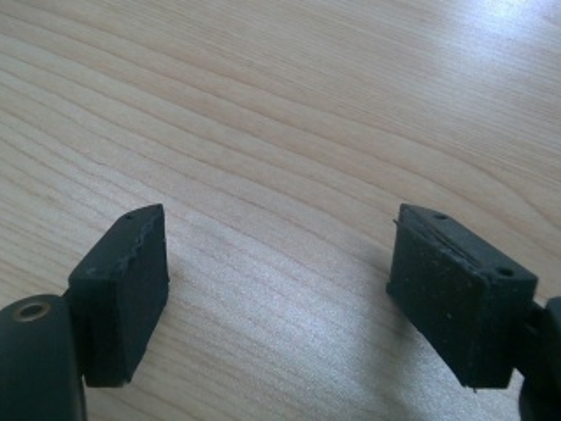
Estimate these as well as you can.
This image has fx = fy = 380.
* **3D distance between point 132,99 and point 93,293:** 9.8 centimeters
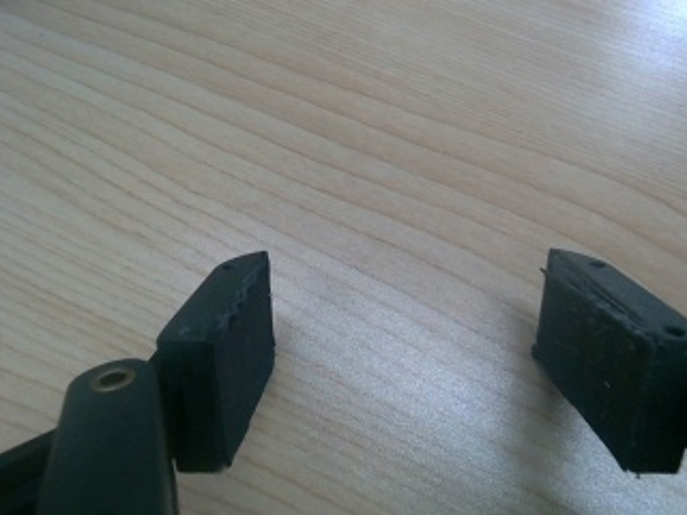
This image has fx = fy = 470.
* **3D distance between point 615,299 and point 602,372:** 1.2 centimeters
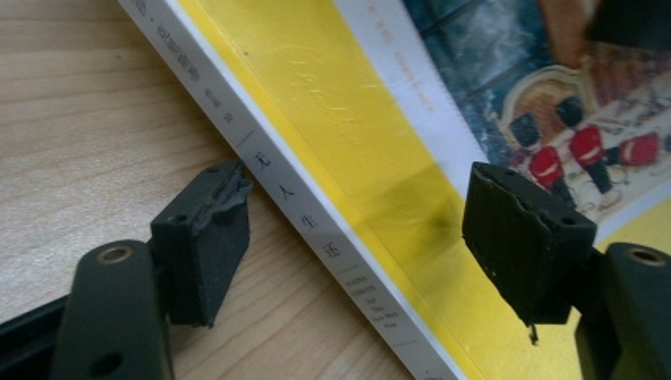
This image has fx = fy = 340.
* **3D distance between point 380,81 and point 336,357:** 8.6 centimeters
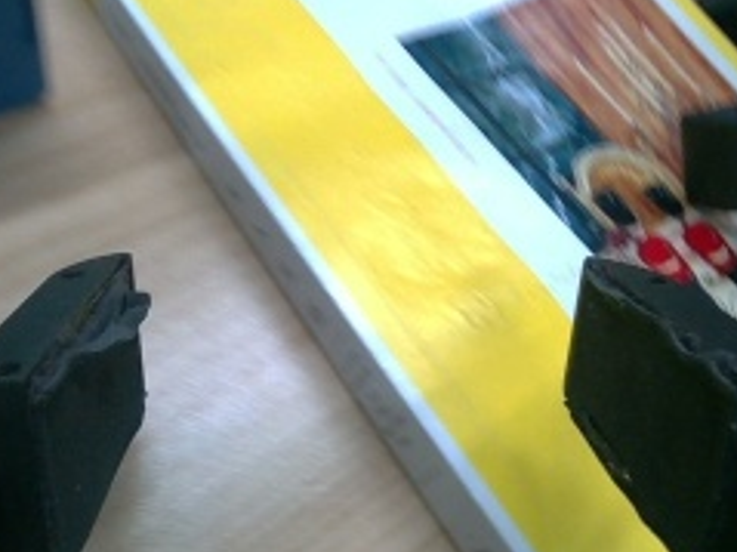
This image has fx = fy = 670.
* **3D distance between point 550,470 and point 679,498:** 3.6 centimeters
